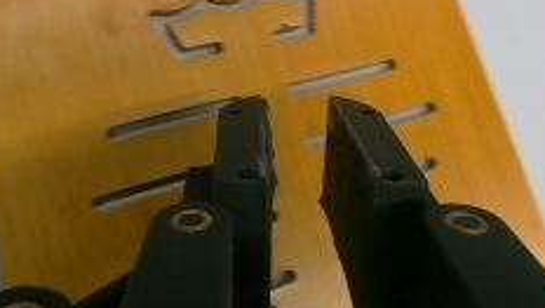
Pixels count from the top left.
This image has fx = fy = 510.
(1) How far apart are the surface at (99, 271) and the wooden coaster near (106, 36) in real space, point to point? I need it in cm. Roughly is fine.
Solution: 6
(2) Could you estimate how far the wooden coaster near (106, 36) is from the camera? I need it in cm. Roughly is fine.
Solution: 12
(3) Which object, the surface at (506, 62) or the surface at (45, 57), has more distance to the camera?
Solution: surface at (506, 62)
